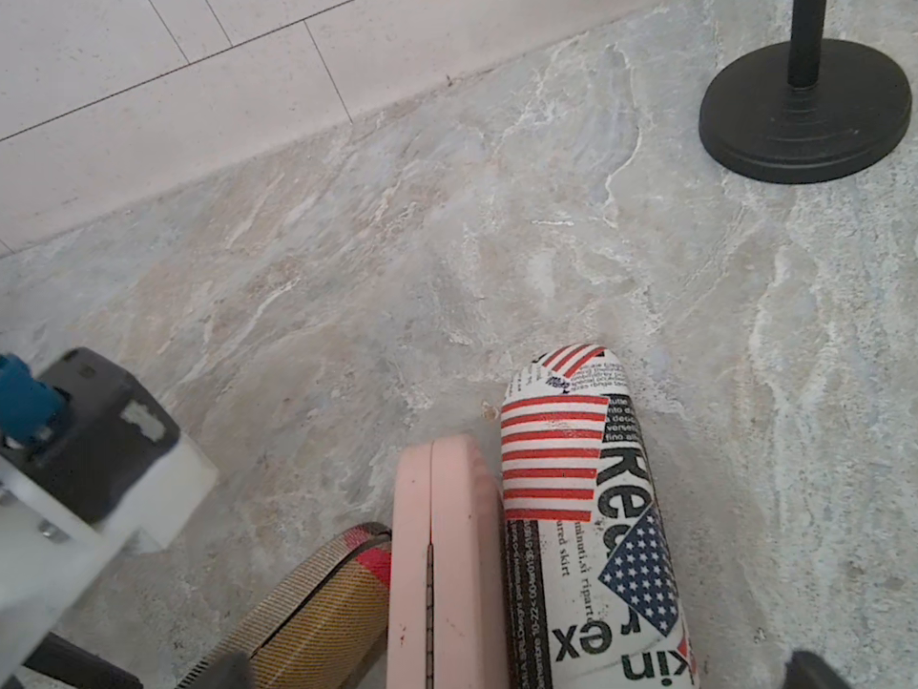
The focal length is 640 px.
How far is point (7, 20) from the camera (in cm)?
47.2
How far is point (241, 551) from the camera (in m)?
0.32
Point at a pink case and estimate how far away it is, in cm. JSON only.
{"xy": [445, 648], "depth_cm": 19.3}
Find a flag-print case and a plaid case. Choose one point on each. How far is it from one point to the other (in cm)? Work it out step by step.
Flag-print case: pixel (591, 560), depth ≈ 22.9 cm
Plaid case: pixel (315, 618), depth ≈ 22.5 cm
Difference in the image plane ≈ 9.8 cm
Depth difference = 22.9 − 22.5 = 0.4 cm
Straight-line distance = √(difference in the image plane² + depth difference²) = √(9.8² + 0.4²) = 9.8 cm
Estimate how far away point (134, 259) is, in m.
0.50
